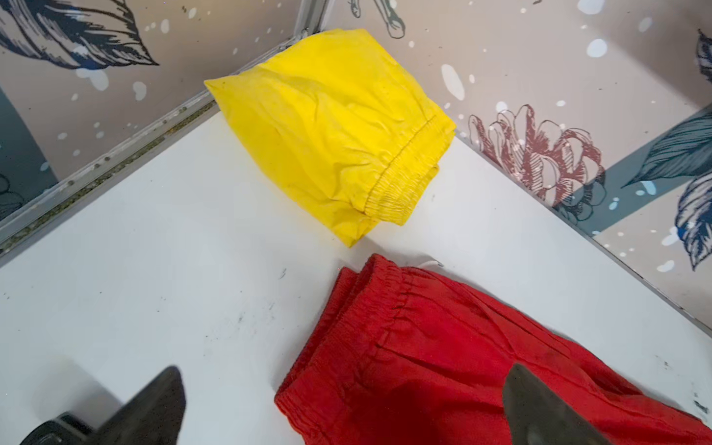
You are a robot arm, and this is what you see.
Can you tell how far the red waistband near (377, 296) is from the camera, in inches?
13.2 inches
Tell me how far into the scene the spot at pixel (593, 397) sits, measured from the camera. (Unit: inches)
15.2 inches
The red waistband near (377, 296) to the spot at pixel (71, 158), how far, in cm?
35.5 centimetres
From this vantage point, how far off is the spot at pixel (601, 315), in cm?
52.3 centimetres
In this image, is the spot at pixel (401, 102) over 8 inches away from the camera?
yes
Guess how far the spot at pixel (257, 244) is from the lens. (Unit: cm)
35.9 centimetres
